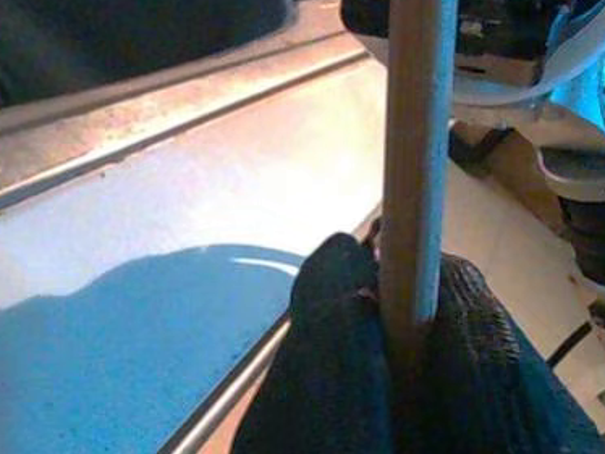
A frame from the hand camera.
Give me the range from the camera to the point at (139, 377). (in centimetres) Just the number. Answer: 15.8
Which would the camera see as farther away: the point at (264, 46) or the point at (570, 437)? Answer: point at (264, 46)
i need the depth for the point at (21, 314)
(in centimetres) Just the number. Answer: 14.9
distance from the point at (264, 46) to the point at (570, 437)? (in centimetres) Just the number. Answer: 26.5
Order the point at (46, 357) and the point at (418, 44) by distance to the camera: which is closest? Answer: point at (418, 44)
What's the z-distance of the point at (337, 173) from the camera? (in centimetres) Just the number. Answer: 27.0
